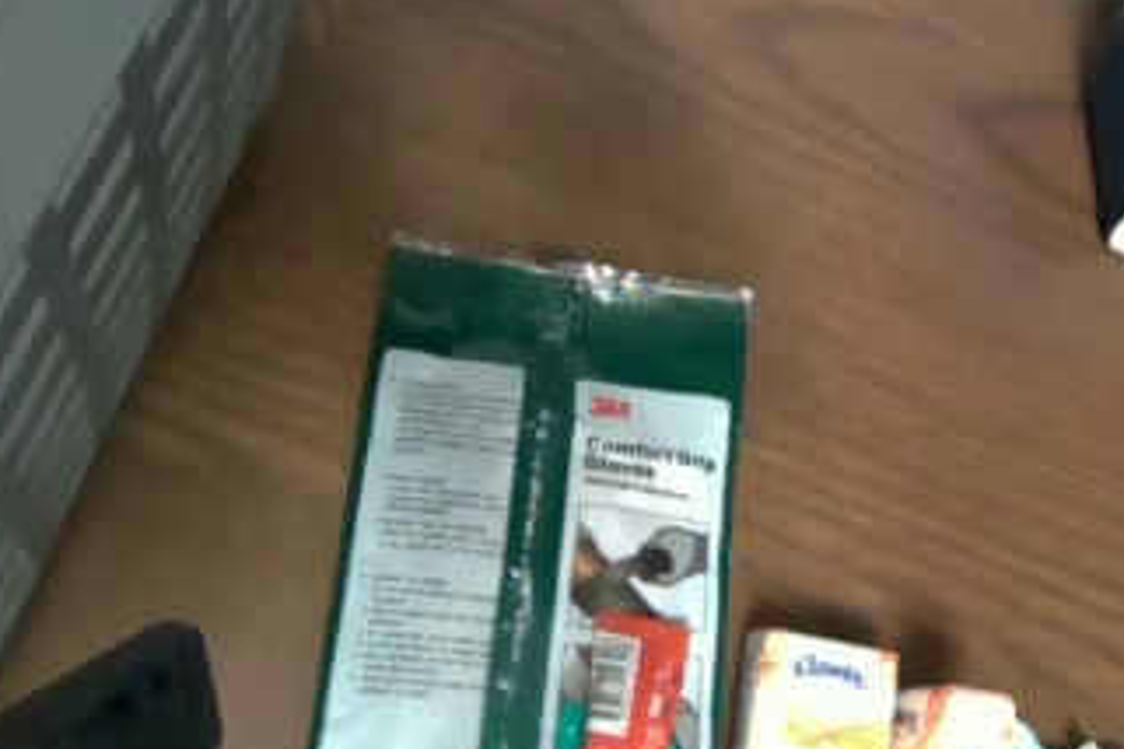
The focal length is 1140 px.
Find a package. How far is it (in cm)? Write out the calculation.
Location: (554, 376)
Edge pixels: (342, 575), (724, 624)
Span in the image = sqrt((724 - 342)**2 + (624 - 575)**2) = 385 px
Actual span ~ 13.3 cm
Distance from the camera = focal length * actual span / span in the image = 1140 * 13.3 / 385 = 39.4 cm
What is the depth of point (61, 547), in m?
0.360
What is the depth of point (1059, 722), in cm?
44.2
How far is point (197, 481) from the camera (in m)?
0.381
